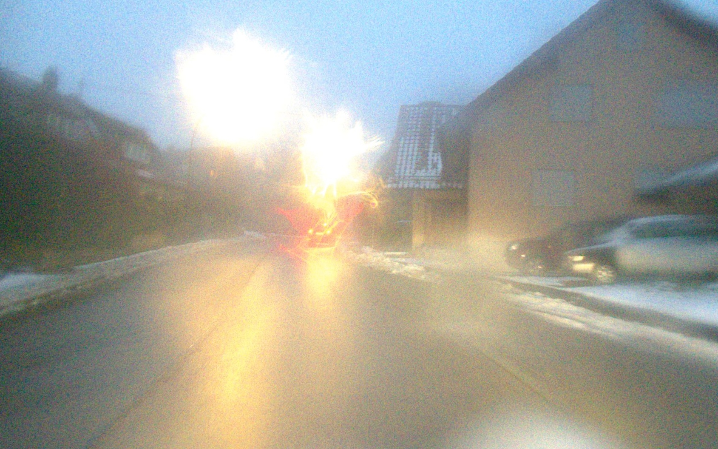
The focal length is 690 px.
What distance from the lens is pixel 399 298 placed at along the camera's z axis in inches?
588

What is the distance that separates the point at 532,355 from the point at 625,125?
16.5 m

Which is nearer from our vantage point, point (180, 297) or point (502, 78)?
point (180, 297)

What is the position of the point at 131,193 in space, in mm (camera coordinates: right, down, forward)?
(-8534, -1122, 25833)

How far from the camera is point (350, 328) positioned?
1042 cm

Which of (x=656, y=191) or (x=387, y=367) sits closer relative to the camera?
(x=387, y=367)

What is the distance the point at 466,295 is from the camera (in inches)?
635

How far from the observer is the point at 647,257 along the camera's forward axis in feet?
56.1

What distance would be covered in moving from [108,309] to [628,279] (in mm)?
13174

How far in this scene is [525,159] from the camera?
23085 millimetres

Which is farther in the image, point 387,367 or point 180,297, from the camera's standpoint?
point 180,297

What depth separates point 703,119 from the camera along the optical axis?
73.5ft

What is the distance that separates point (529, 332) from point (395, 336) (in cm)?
217

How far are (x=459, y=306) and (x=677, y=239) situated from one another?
7361mm

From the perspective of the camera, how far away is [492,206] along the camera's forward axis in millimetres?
23155

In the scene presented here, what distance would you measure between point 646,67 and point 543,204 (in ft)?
18.0

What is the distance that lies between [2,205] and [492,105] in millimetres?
15181

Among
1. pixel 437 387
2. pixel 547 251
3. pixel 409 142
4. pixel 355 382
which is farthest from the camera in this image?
pixel 409 142

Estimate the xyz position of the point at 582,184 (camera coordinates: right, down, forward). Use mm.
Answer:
(7413, -1254, 22744)

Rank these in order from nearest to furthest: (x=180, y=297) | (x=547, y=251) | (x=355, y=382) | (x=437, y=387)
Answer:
(x=437, y=387) < (x=355, y=382) < (x=180, y=297) < (x=547, y=251)

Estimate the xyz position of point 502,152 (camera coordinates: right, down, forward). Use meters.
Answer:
(4.85, -2.33, 23.21)

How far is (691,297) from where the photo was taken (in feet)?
43.9

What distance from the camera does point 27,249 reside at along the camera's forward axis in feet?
57.7
